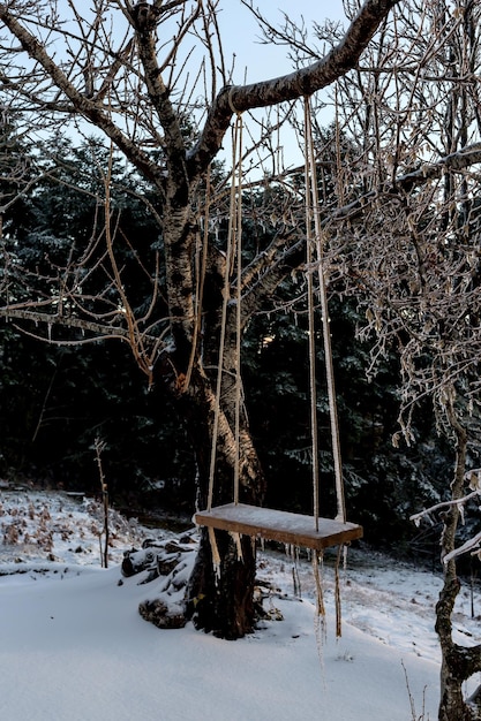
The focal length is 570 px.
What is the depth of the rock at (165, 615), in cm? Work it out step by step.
Edges: (138, 606), (187, 622)
Actual size ≈ 40.3 cm
Apparent size = √((187 - 138)² + (622 - 606)²) = 52 px
Distance from the camera = focal length × actual size / apparent size = 570 × 40.3 / 52 = 441.8 cm
